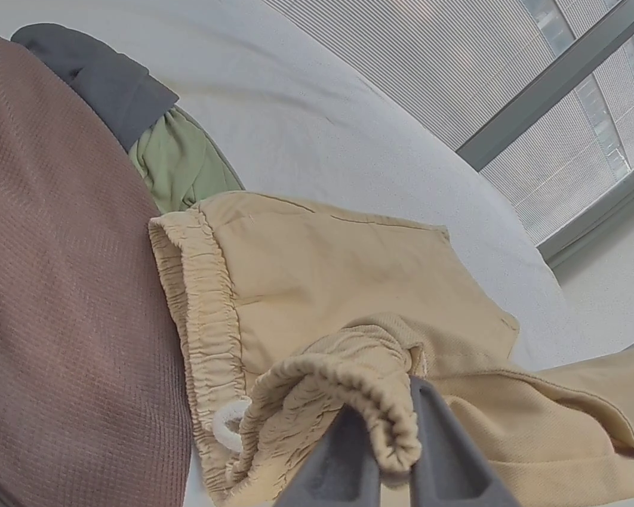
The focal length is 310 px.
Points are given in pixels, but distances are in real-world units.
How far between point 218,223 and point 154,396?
0.107 metres

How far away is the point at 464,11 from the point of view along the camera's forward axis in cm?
87.6

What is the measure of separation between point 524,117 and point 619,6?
758 mm

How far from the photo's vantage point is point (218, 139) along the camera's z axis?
0.994 ft

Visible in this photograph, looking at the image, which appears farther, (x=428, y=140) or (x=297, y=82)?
(x=428, y=140)

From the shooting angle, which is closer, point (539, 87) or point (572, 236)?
point (539, 87)

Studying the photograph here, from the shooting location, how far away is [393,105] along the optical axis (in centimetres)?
97.9

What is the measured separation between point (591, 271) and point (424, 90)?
1.636 metres

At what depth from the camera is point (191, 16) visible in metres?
0.416

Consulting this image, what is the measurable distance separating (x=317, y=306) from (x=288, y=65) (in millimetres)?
527

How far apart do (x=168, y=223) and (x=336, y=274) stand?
0.141 m

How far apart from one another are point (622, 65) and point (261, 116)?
1768mm

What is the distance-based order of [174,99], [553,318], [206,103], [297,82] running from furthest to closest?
[553,318]
[297,82]
[206,103]
[174,99]

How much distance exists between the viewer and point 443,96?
1168mm

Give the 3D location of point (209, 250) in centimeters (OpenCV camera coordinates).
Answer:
(-6.3, -0.1, 18.3)

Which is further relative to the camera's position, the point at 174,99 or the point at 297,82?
the point at 297,82

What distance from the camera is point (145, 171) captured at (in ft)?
0.662

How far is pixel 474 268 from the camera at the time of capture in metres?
0.535

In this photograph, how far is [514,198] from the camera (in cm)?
150.9

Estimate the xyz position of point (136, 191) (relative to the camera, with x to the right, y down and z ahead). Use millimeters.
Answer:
(-114, -35, 183)

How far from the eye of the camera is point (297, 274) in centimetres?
22.2

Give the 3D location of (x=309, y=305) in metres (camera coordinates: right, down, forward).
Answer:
(-0.006, 0.036, 0.219)

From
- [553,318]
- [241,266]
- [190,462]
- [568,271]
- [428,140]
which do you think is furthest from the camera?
[568,271]
